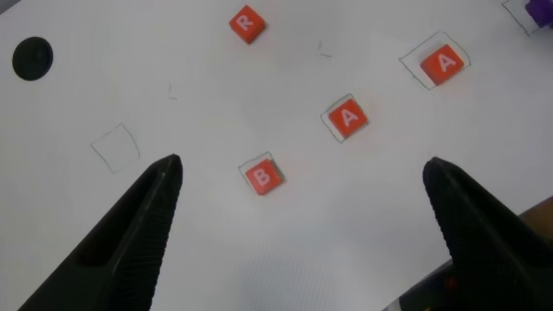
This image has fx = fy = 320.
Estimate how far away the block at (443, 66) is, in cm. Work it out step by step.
Actual size ≈ 3.2 cm
Endpoints: (433, 53), (451, 76)
Size in the image = √((451 − 433)² + (76 − 53)²) = 29 px
Depth = focal length × actual size ÷ size in the image = 320 × 3.2 ÷ 29 = 35.3 cm
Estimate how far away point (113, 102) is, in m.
0.398
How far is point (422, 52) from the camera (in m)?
0.354
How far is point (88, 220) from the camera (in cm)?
39.0
